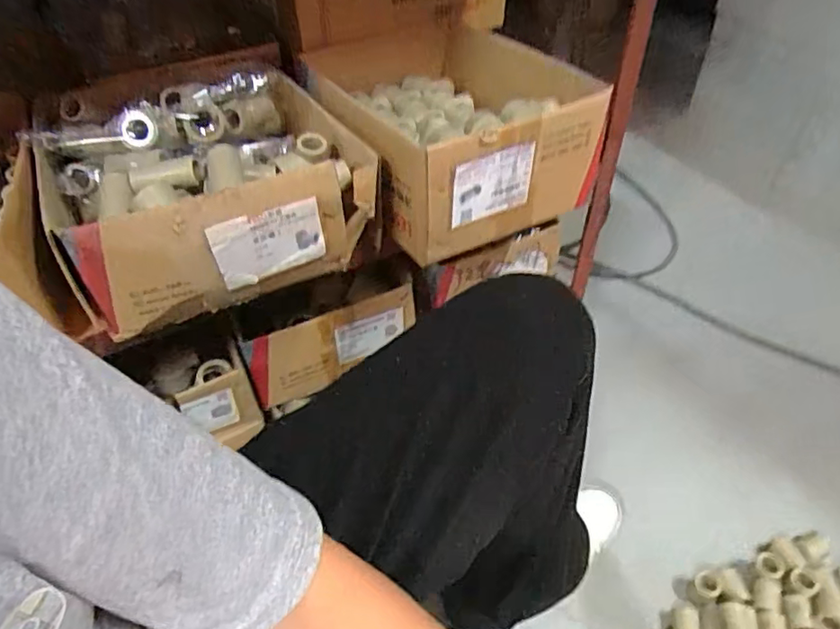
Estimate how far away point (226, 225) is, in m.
0.49
